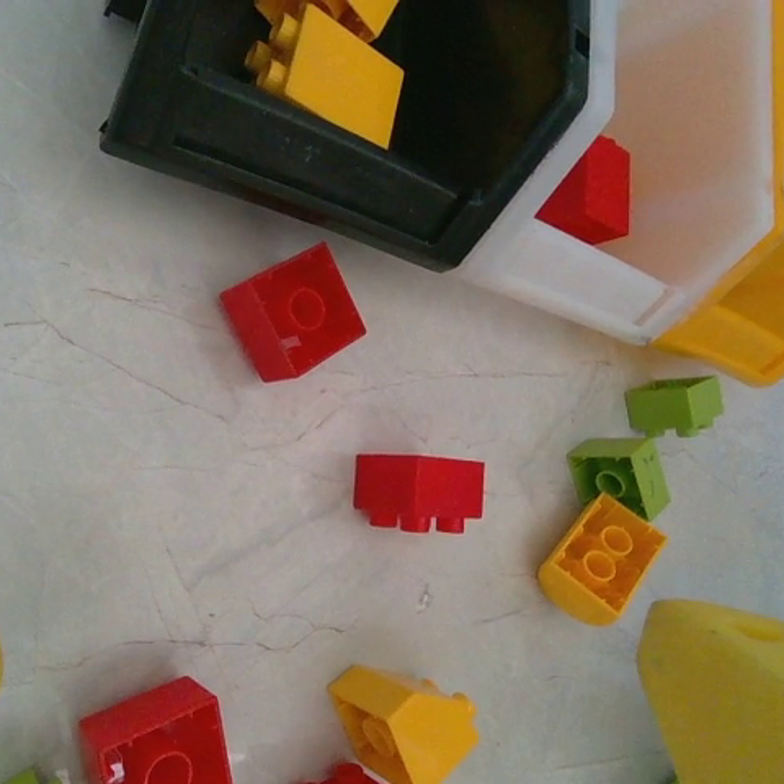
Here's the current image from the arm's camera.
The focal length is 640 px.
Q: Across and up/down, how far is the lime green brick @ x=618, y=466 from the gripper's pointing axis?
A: Right 13.3 cm, then down 7.8 cm
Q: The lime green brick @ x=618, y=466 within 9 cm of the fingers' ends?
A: No
